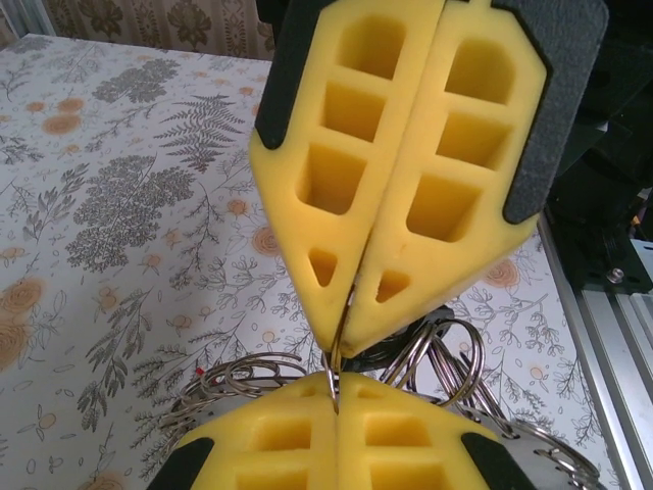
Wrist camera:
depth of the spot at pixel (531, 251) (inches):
14.8
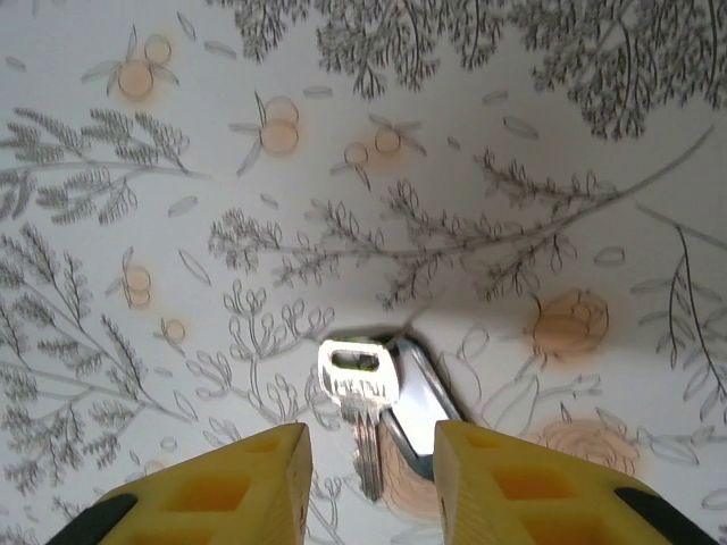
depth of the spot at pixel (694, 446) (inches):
4.5
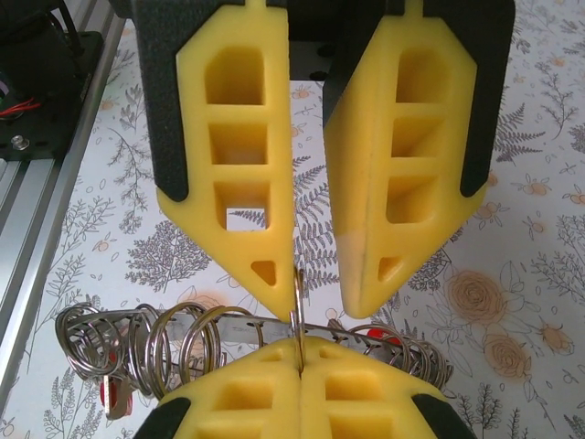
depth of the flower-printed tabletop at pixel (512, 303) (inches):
9.9
